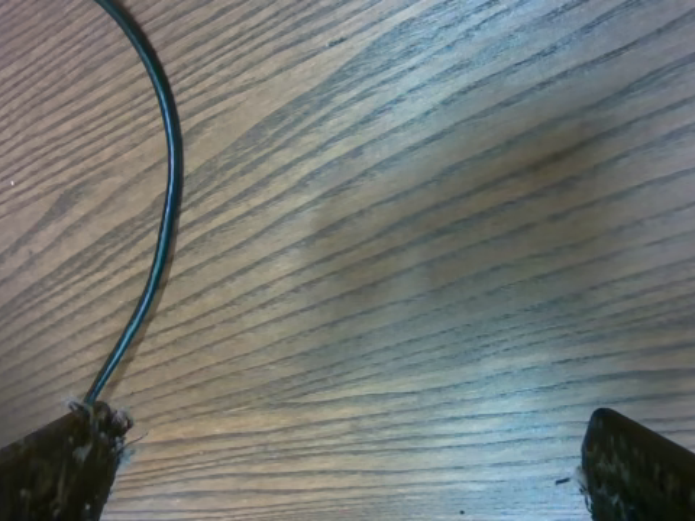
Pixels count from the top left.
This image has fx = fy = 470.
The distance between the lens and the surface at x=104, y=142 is 19.7 cm.
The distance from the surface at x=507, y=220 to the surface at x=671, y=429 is 9.3 cm.
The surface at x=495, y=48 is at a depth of 14.3 cm.
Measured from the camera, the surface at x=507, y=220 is 15.7 cm away.
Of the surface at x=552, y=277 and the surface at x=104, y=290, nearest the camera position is the surface at x=552, y=277.
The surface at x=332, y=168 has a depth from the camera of 17.0 cm.
